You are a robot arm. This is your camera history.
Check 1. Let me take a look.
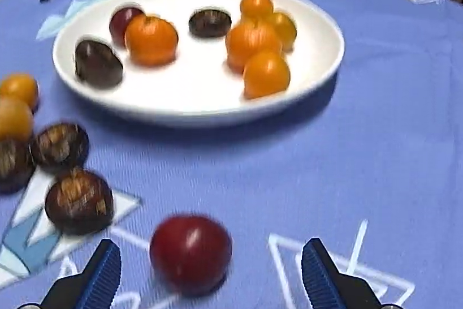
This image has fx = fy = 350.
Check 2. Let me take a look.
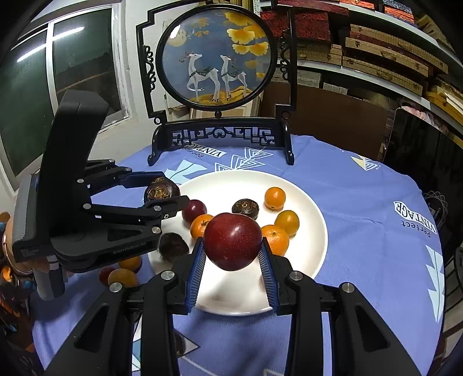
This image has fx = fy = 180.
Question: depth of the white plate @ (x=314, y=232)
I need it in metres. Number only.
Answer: 0.233

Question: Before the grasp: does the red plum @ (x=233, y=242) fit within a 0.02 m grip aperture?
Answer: No.

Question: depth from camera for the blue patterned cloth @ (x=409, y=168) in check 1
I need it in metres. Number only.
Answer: 0.215

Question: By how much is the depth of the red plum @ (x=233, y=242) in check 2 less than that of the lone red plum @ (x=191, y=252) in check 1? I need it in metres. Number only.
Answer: 0.048

